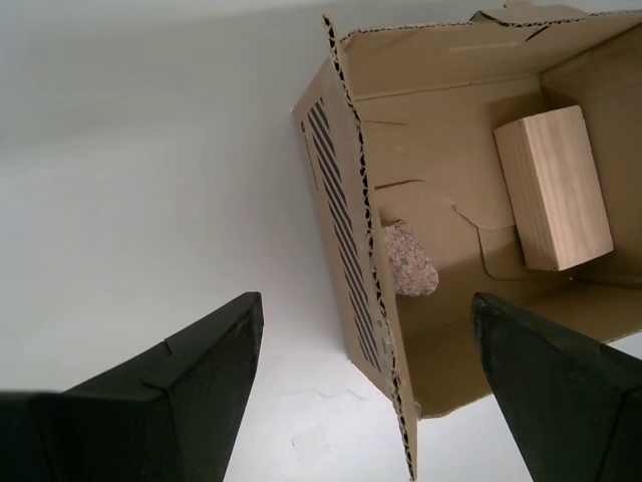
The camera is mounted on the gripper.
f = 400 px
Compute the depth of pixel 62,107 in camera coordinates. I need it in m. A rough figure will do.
0.25 m
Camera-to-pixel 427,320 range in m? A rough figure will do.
0.32 m
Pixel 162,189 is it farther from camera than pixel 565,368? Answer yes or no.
yes
